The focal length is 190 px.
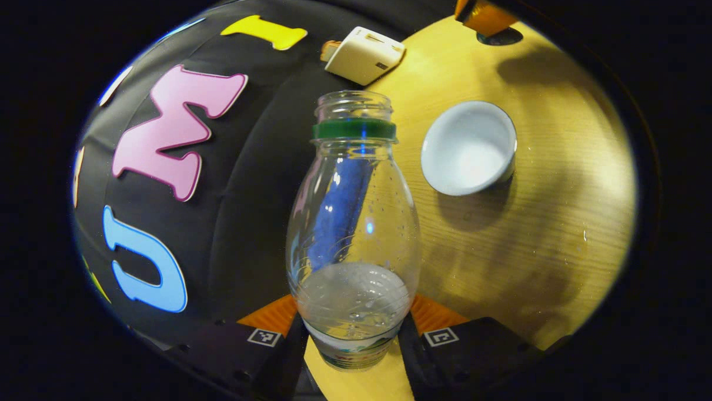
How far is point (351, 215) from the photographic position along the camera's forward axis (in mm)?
71

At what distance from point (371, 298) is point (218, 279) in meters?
0.45

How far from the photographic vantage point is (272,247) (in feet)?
1.29

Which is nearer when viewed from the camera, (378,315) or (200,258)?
(378,315)

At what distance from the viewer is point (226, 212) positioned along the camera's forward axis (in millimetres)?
326

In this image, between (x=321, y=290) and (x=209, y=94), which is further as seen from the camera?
(x=209, y=94)

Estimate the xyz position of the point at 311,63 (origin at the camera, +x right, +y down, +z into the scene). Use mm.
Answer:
(-116, -420, 370)

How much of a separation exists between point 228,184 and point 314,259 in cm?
35.4

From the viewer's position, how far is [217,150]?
0.30 m

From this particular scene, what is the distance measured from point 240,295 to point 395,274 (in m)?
0.48

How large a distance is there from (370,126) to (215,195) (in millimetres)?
379

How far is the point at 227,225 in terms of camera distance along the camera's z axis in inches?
12.97

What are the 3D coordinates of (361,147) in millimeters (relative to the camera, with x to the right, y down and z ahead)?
(2, -23, 71)

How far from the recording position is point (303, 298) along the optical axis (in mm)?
78

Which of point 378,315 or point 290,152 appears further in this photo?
point 290,152

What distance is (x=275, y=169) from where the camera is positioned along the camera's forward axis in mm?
374

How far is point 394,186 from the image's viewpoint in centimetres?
7.6

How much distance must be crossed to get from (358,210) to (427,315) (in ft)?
0.27

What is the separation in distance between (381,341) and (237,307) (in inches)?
19.08

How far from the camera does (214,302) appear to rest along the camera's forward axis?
1.025 ft

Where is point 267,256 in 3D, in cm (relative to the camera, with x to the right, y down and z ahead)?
(-20.6, 15.0, 39.0)
